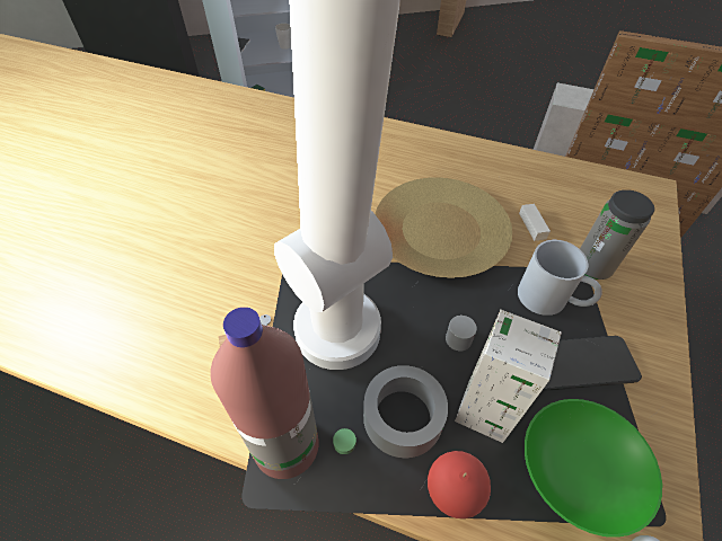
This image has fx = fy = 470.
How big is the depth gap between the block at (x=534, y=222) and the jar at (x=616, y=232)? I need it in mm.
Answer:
Approximately 145 mm
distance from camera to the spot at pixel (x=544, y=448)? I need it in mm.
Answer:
Approximately 625 mm
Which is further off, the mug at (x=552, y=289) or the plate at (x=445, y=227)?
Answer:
The plate
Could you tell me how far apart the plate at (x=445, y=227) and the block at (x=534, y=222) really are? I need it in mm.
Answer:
Approximately 162 mm
